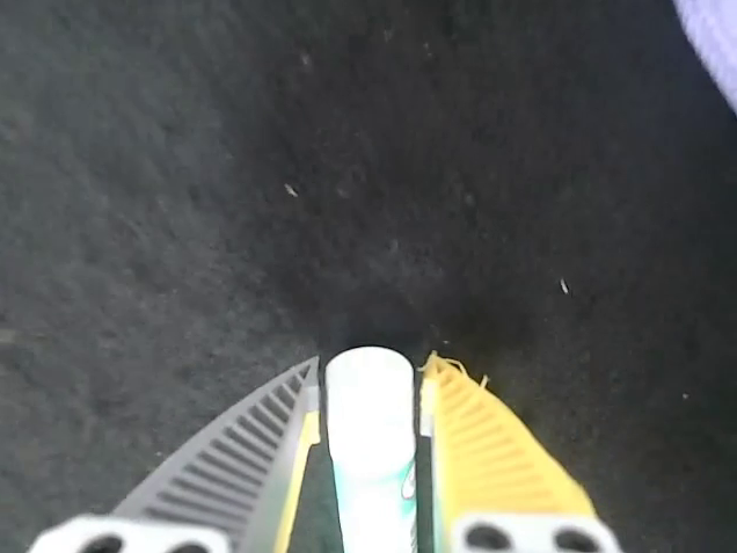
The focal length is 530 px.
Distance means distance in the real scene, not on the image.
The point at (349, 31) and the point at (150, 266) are 3 in apart.
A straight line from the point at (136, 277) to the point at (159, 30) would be 3 in long.
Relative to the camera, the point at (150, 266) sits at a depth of 6 in.
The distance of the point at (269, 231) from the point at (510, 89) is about 3 in.
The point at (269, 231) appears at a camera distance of 6 in.
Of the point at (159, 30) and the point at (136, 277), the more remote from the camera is the point at (136, 277).
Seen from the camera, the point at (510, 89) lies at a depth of 5 in.
